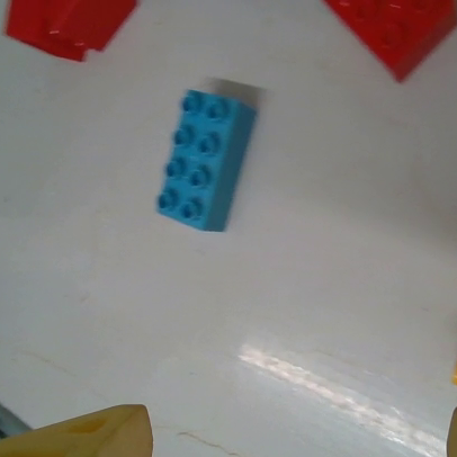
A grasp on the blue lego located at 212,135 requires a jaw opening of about thirty-four millimetres.
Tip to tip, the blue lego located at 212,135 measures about sixty-two millimetres.
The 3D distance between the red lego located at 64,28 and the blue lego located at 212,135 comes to one hundred fifteen millimetres.
